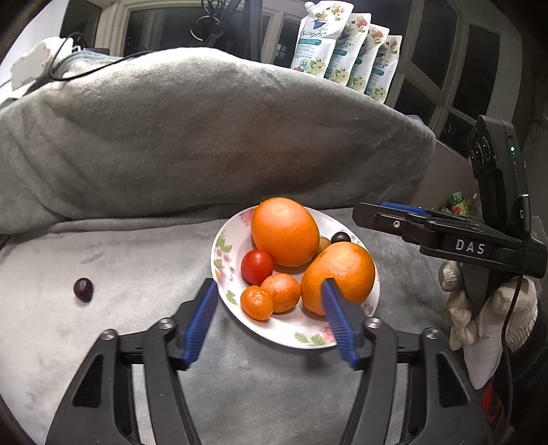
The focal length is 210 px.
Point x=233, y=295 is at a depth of 17 centimetres.
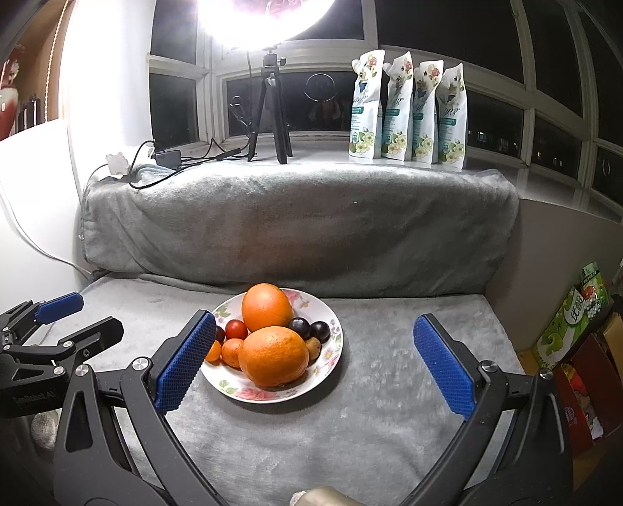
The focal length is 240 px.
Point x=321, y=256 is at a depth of 33 centimetres.
